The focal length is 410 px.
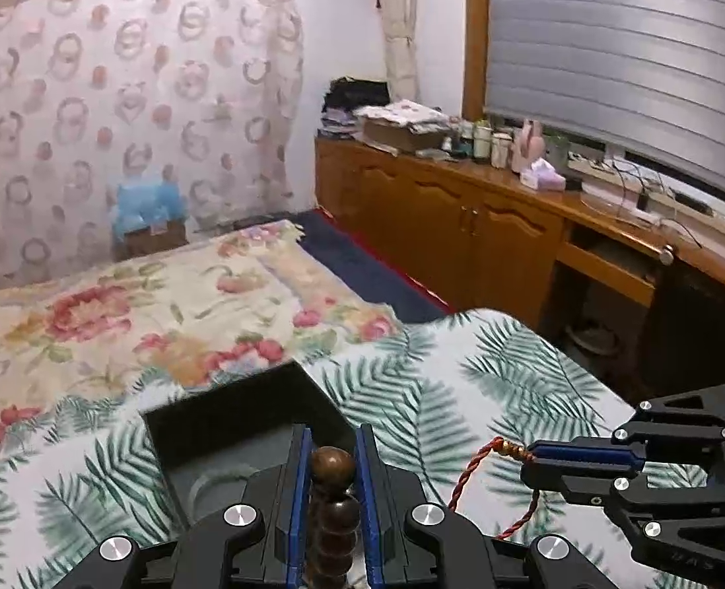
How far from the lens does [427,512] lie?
7.6 centimetres

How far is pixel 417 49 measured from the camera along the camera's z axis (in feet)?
6.408

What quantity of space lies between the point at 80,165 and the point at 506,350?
1963 millimetres

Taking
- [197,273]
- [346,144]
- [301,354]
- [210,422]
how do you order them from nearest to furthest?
[210,422]
[301,354]
[197,273]
[346,144]

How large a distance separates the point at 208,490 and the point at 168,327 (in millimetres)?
764

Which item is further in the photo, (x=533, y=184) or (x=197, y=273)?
(x=533, y=184)

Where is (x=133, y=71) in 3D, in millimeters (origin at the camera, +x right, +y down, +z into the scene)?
(-1050, -1100, 1500)

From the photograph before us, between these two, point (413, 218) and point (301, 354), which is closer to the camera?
point (301, 354)

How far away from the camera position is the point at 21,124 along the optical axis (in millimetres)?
1241

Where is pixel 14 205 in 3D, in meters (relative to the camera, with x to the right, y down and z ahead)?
(-1.608, -0.476, 1.354)

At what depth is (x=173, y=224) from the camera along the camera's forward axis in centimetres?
176.0

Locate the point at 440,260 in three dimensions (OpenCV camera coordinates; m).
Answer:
(0.331, -0.148, 1.717)

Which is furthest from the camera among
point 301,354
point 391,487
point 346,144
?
point 346,144

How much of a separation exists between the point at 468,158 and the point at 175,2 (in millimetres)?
1616

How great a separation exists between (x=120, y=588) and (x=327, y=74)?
2437 mm

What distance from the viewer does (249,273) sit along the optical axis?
1187mm

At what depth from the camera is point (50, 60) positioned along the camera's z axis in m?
1.205

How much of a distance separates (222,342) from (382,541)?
86.8 cm

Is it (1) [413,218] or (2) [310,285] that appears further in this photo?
(1) [413,218]

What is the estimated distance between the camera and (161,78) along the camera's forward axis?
5.252ft

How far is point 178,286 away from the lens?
1.108m

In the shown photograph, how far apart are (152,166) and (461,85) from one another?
160.0cm

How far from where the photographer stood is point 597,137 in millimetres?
1434
